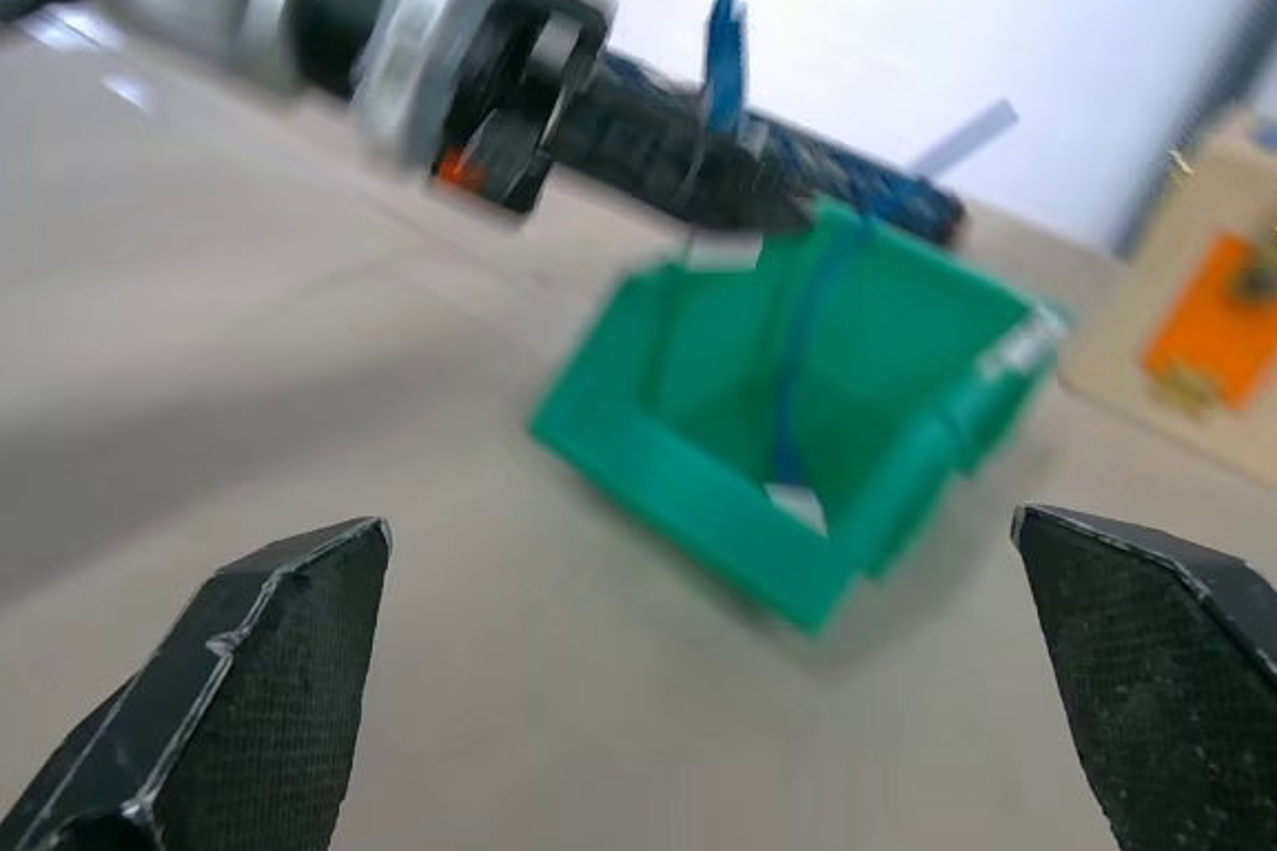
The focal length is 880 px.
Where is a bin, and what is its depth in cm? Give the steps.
Location: (701, 475)
Opposite edges: (638, 273), (948, 488)
Apparent size = sqrt((948 - 638)**2 + (488 - 273)**2) = 377 px
Actual size ~ 11.5 cm
Depth = focal length * actual size / apparent size = 880 * 11.5 / 377 = 26.8 cm
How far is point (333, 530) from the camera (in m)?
0.090
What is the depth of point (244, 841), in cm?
6.6
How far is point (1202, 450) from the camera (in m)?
0.420
